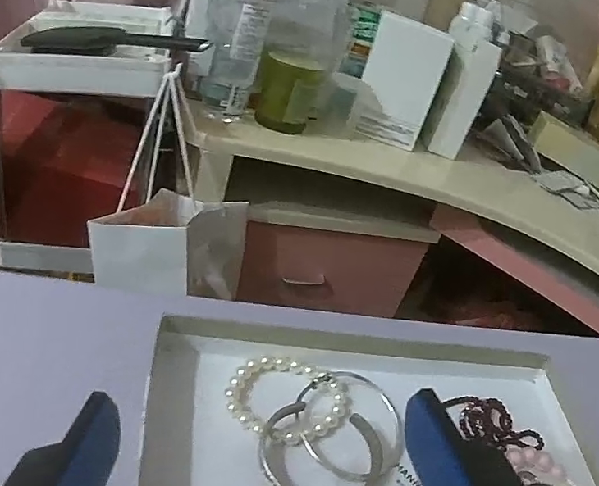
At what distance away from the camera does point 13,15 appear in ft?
2.413

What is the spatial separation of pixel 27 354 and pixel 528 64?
100.9 cm

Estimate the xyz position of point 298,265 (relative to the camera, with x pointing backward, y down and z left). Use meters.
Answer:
(-0.748, 0.034, 0.002)

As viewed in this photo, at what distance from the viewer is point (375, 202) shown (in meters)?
0.764

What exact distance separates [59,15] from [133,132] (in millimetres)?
216

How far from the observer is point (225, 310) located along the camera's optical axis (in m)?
0.336

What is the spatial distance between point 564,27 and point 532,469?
1.046 m

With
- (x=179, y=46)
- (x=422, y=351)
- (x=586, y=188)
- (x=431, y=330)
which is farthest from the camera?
(x=586, y=188)

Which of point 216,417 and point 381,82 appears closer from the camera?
point 216,417

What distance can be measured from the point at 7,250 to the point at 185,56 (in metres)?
0.346

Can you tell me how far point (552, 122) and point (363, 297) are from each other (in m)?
0.506

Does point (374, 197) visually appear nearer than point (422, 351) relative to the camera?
No

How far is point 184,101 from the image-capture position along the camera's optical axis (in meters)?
0.530

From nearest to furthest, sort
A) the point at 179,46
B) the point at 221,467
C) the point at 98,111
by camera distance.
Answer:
the point at 221,467
the point at 179,46
the point at 98,111

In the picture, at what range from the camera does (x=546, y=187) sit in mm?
832

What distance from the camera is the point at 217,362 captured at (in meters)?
0.299

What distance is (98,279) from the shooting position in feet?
1.867

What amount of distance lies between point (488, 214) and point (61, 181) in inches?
22.27

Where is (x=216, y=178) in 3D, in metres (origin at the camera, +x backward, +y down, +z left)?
(-0.605, -0.079, 0.100)

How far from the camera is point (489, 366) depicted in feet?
1.155

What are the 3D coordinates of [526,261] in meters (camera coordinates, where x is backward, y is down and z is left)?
(-0.702, 0.023, -0.340)

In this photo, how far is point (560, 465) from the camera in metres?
0.298

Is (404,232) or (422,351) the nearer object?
(422,351)
